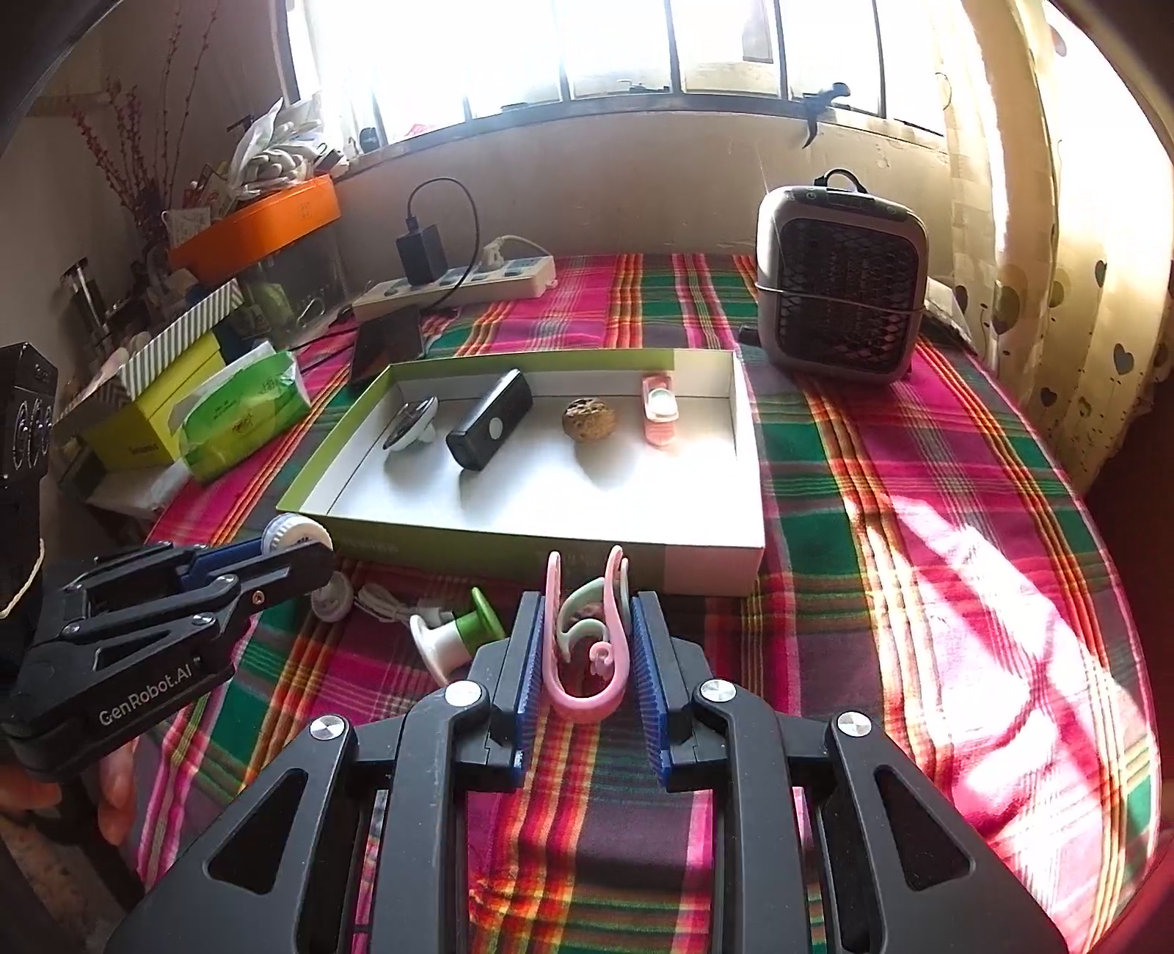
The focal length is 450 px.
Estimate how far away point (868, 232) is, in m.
0.197
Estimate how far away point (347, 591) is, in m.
0.193
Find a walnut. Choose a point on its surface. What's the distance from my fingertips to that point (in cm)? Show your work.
Where the fingertips would meet: pixel (587, 617), depth ≈ 12.9 cm
Walnut: pixel (588, 419), depth ≈ 24.0 cm
Ahead = object depth - fingertip depth = 24.0 - 12.9 = 11.1 cm
Right of the fingertips ≈ 0.2 cm
Down from the fingertips ≈ -7.6 cm
Distance = √(ahead² + right² + down²) = √(11.1² + 0.2² + (-7.6)²) = 13.5 cm
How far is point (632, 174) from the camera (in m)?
0.465
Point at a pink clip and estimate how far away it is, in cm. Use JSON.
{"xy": [609, 657], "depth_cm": 10.5}
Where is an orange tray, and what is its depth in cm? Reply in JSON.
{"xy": [283, 216], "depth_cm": 40.1}
